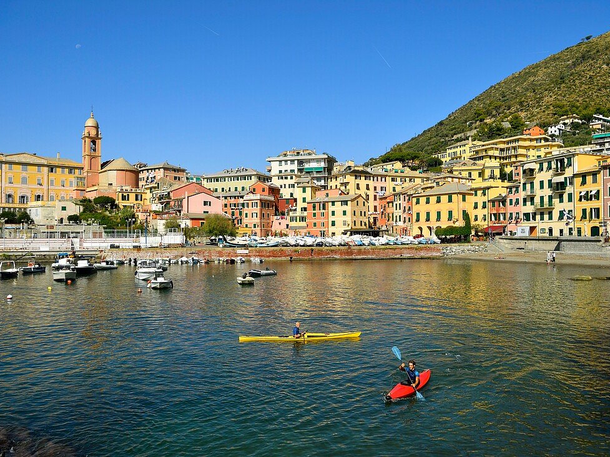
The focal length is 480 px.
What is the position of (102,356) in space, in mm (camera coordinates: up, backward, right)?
(-6182, -23596, -9778)

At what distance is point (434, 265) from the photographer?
69806 mm

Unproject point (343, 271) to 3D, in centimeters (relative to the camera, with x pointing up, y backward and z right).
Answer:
(-562, -6279, 498)

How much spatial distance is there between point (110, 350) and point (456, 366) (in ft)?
55.4

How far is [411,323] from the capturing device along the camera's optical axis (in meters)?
29.4

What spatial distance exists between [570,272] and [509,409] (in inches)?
1815

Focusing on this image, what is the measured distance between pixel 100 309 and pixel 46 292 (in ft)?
45.2

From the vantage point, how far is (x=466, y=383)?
741 inches

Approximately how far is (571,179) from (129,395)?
73.5m

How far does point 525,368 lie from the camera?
20.4 meters

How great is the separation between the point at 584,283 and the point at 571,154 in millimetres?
35958

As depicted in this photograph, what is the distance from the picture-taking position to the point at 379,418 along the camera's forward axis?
628 inches

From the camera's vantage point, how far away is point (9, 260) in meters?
80.1

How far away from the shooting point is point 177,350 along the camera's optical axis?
964 inches

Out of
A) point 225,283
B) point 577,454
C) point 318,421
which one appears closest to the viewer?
point 577,454

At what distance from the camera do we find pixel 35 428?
15501mm

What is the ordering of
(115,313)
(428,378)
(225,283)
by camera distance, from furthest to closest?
(225,283)
(115,313)
(428,378)

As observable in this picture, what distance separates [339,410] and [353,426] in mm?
1185

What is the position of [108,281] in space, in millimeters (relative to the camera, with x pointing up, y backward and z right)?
(-6073, -55808, -22423)

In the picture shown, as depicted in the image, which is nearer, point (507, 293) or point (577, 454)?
point (577, 454)

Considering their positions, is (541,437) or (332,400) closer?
(541,437)

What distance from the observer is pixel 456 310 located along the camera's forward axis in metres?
33.4

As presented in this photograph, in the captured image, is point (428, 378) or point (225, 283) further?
point (225, 283)
